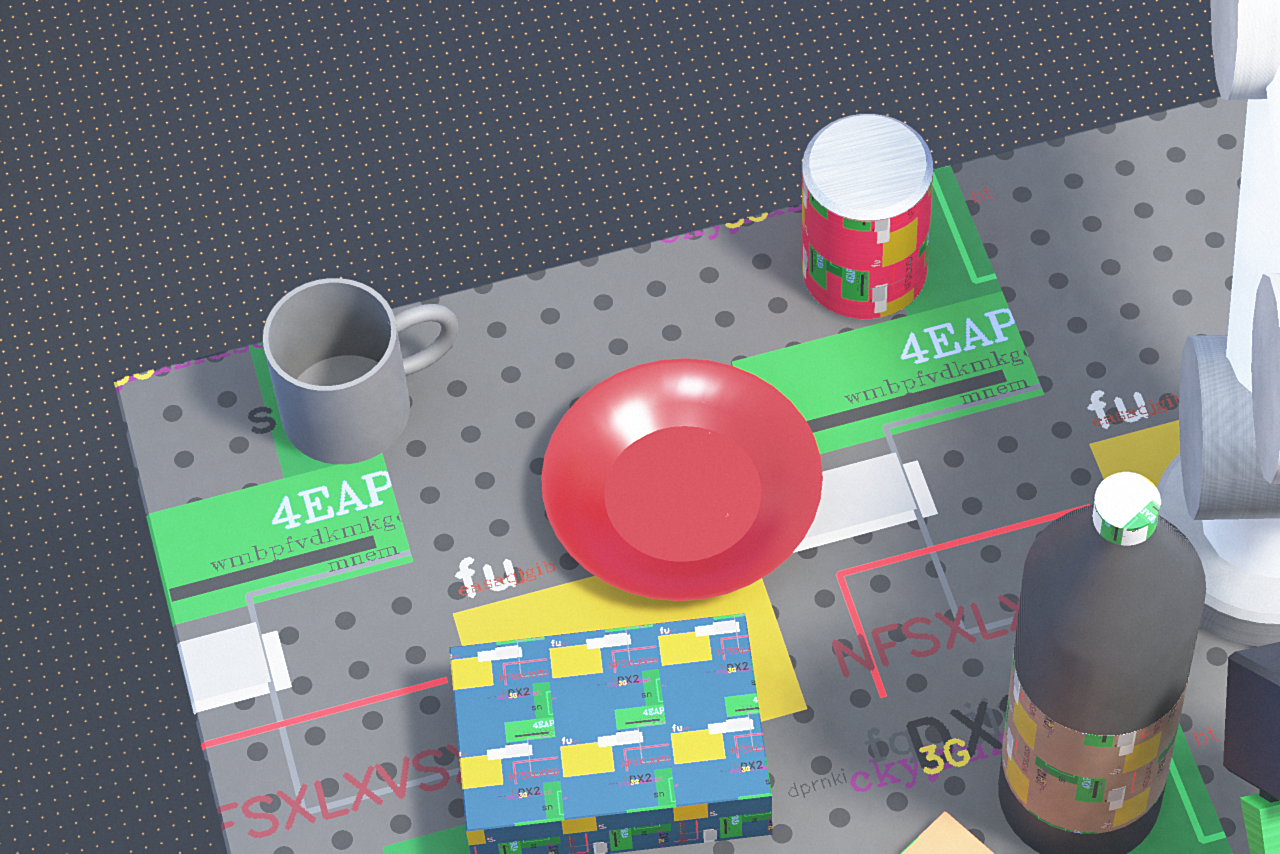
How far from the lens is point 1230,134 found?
208.3 centimetres

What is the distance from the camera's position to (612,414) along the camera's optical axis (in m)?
1.98

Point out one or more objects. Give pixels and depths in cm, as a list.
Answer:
- can [866, 216]: 193.1 cm
- bottle [1099, 673]: 165.1 cm

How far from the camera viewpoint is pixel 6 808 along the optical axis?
2640 mm

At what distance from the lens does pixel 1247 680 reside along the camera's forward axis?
1617mm

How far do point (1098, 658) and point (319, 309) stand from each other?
21.73 inches

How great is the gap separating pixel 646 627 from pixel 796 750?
10.7cm

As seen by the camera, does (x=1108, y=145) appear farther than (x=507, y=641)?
Yes

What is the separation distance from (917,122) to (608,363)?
3.250 feet

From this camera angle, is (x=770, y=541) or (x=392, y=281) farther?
(x=392, y=281)

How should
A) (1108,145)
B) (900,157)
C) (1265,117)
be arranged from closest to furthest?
(1265,117), (900,157), (1108,145)

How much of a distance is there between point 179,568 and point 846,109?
3.768 feet

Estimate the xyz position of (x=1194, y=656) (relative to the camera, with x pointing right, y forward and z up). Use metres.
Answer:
(0.305, 1.900, -0.126)

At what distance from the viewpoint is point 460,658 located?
1.86 m

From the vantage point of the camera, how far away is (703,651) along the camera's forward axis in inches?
73.10

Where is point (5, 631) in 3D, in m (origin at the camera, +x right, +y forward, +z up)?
(-0.500, 2.721, -0.161)

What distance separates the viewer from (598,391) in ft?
6.49

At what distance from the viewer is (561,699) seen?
1.84m
